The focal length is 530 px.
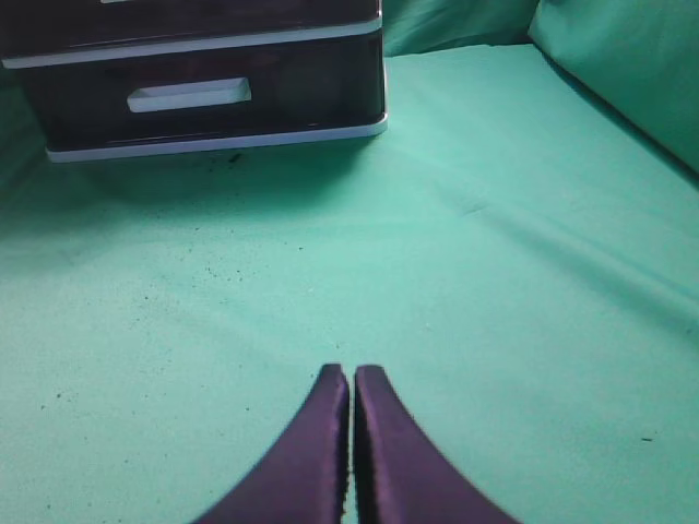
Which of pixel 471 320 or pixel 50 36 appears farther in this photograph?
pixel 50 36

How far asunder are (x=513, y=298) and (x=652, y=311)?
2.77 inches

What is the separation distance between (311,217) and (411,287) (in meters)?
0.11

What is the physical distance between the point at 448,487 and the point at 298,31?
0.41m

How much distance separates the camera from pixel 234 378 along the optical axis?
28.5cm

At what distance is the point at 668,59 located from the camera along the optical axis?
1.291 feet

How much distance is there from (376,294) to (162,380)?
0.422 feet

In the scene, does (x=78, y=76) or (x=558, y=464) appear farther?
(x=78, y=76)

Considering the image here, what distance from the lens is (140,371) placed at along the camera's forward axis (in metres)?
0.30

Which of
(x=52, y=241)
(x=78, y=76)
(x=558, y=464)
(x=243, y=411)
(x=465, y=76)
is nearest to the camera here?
(x=558, y=464)

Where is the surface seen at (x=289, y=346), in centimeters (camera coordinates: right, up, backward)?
(-3.4, -5.8, -29.8)

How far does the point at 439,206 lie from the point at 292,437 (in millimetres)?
316

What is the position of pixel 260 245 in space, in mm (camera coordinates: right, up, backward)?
(-64, -2, -375)

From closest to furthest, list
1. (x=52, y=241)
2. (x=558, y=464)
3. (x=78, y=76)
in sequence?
1. (x=558, y=464)
2. (x=52, y=241)
3. (x=78, y=76)

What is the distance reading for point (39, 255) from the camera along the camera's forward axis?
0.40 m

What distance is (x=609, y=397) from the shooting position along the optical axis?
25.0 cm

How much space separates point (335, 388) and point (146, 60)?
1.405 ft

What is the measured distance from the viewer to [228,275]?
13.91 inches

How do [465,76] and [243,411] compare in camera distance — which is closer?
[243,411]

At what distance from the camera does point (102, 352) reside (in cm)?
31.3

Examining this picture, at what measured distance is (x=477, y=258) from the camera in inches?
13.31

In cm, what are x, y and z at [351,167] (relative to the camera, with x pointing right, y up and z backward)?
(-0.1, 6.2, -44.6)

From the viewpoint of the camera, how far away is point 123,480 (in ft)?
0.81
